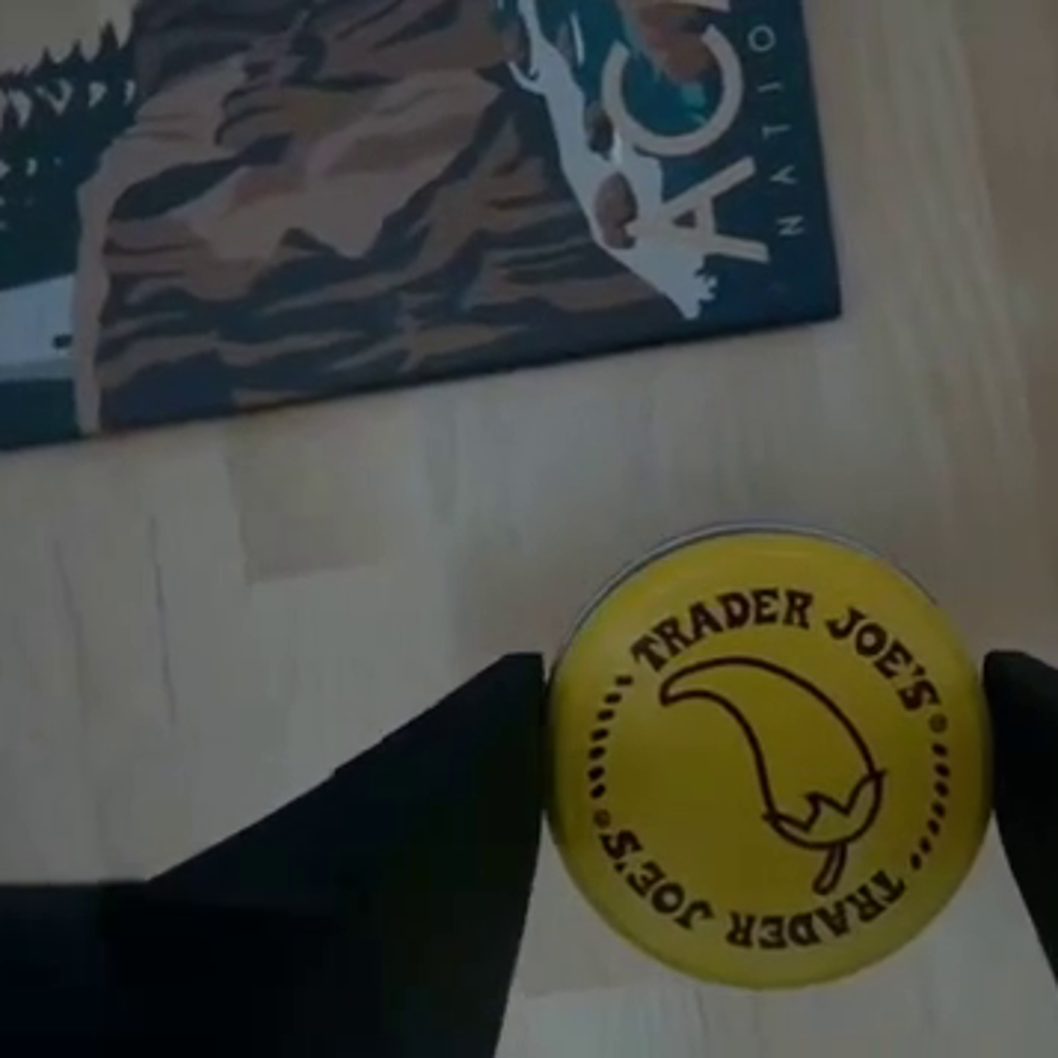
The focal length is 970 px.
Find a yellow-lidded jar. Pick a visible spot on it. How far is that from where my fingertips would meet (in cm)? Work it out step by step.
Where the fingertips would meet: pixel (766, 692), depth ≈ 10.9 cm
Yellow-lidded jar: pixel (769, 754), depth ≈ 9.6 cm
Forward = object depth − fingertip depth = 9.6 − 10.9 = -1.3 cm
Right of the fingertips ≈ -0.1 cm
Down from the fingertips ≈ 0.4 cm
Straight-line distance = √(forward² + right² + down²) = √((-1.3)² + (-0.1)² + 0.4²) = 1.4 cm
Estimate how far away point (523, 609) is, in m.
0.21
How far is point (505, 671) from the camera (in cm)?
9.9
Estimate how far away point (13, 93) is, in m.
0.20
